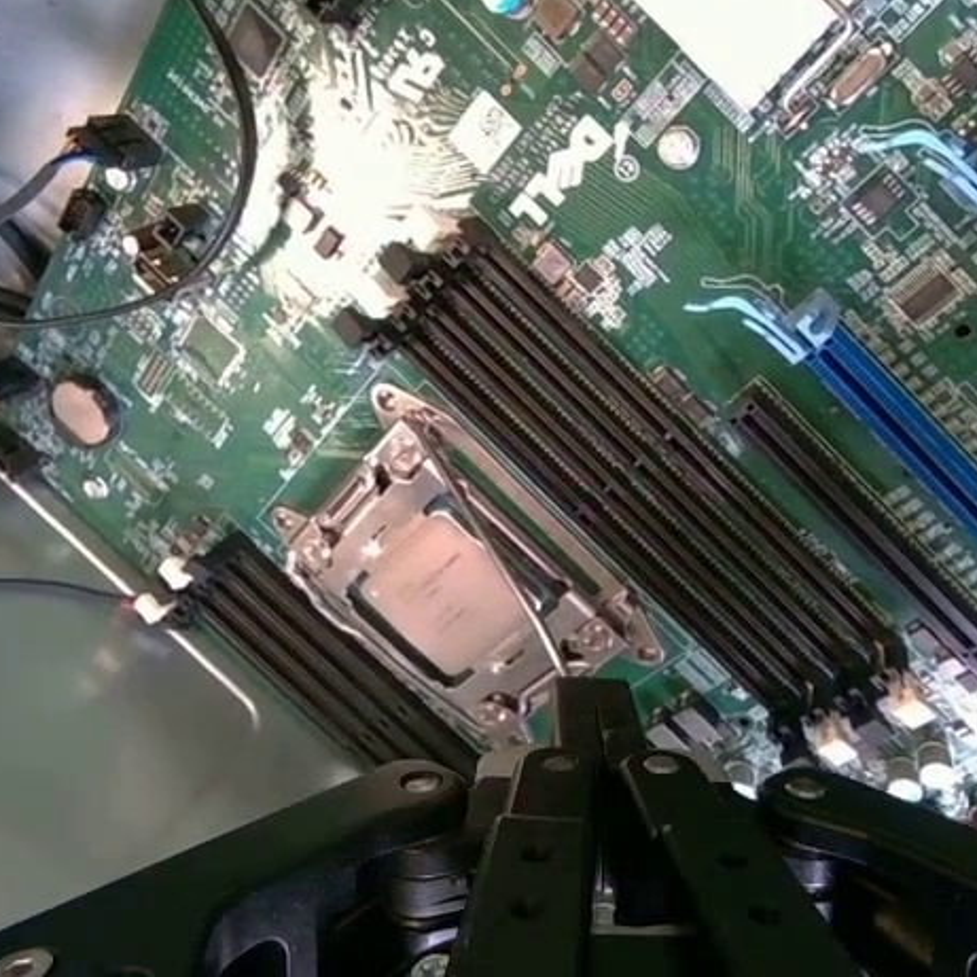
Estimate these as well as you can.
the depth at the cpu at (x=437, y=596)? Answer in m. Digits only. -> 0.229
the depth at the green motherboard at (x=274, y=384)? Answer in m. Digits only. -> 0.227
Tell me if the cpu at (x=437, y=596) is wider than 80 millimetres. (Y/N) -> N.
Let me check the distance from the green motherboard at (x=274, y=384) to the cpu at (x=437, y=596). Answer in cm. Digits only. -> 7.3
